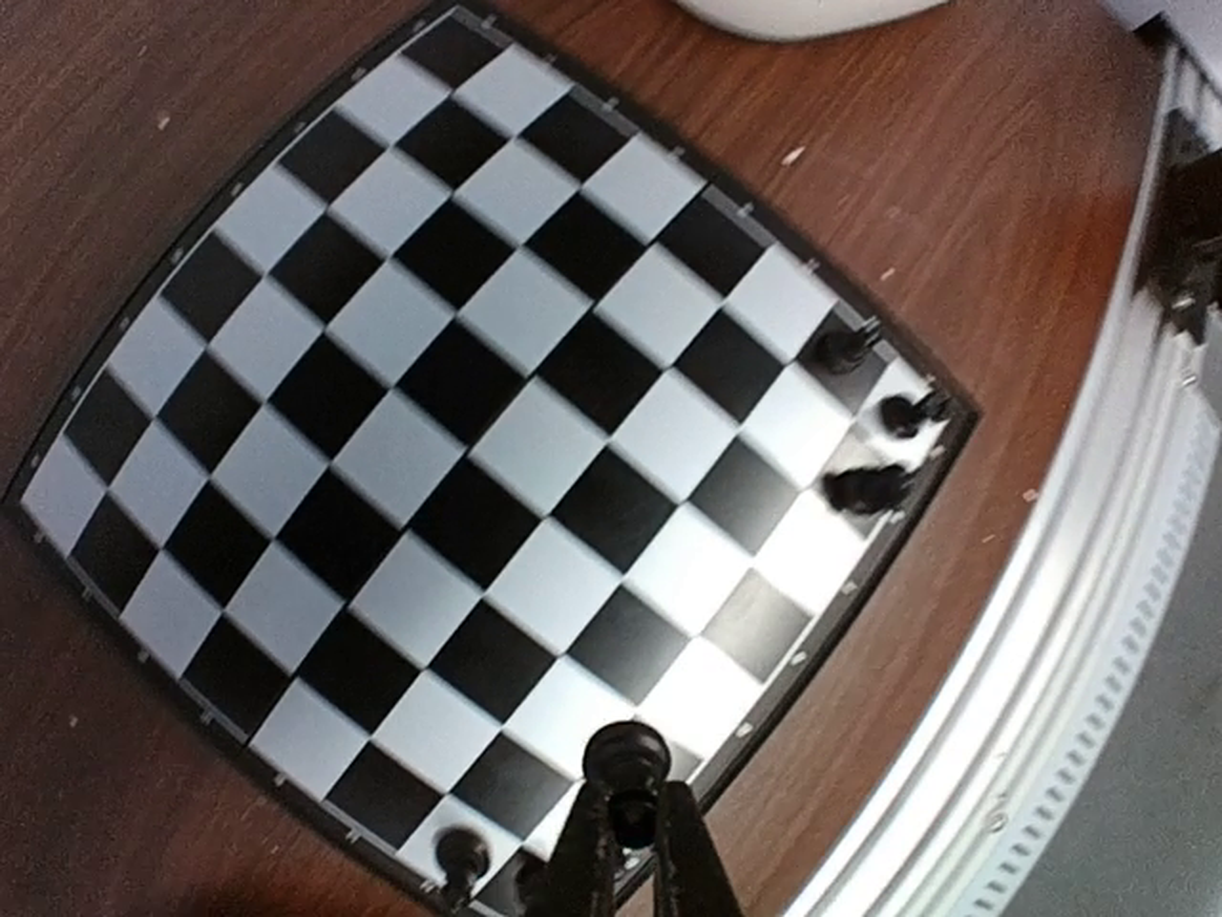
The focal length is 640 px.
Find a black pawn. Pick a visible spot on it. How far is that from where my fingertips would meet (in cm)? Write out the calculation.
Where the fingertips would meet: pixel (634, 810), depth ≈ 9.3 cm
Black pawn: pixel (863, 491), depth ≈ 20.9 cm
Ahead = object depth - fingertip depth = 20.9 - 9.3 = 11.6 cm
Right of the fingertips ≈ 7.9 cm
Down from the fingertips ≈ -4.8 cm
Total distance = √(ahead² + right² + down²) = √(11.6² + 7.9² + (-4.8)²) = 14.8 cm
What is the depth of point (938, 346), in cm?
24.9
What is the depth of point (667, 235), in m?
0.213
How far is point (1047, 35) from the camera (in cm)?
28.6
